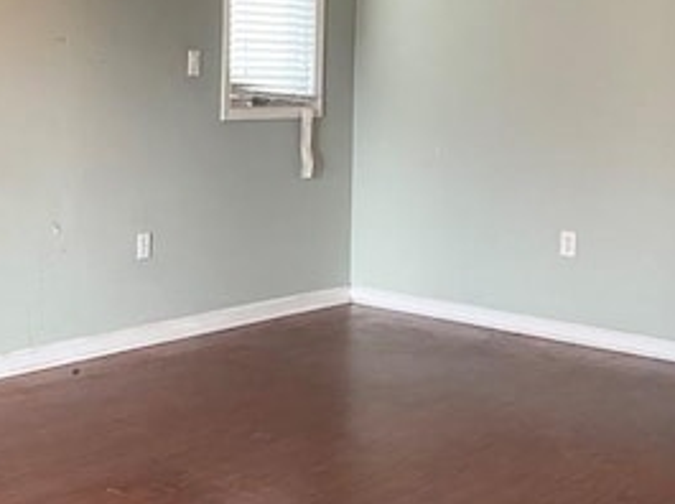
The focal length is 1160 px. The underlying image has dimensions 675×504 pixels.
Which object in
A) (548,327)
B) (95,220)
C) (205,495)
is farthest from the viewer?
(548,327)

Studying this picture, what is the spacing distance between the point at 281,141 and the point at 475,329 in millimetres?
1287

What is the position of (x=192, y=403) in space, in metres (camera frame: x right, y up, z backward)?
(-0.54, -0.56, -4.30)

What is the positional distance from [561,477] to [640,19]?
7.68 ft

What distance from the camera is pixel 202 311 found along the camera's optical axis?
5.38 m

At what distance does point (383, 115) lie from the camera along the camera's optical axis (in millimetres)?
6048

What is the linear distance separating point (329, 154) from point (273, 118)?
1.58 ft

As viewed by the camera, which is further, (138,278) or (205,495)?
(138,278)

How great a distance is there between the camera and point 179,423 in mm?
4054

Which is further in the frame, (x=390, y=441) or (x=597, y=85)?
(x=597, y=85)

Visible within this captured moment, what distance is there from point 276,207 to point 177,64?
0.98m

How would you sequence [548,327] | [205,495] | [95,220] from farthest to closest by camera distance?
1. [548,327]
2. [95,220]
3. [205,495]

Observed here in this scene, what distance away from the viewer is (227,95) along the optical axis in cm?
533

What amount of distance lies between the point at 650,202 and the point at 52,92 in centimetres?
264

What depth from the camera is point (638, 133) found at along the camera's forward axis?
5318mm

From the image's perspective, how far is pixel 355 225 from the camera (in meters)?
6.19

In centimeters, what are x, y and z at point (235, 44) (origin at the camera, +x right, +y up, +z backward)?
(-47, 97, -536)

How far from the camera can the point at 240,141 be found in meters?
5.46

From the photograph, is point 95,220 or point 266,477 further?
point 95,220

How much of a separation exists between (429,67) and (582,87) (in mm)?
792

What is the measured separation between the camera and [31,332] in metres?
4.59

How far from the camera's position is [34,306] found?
458cm

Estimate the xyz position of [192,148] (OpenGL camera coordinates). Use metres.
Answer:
(-0.65, 0.47, -5.20)
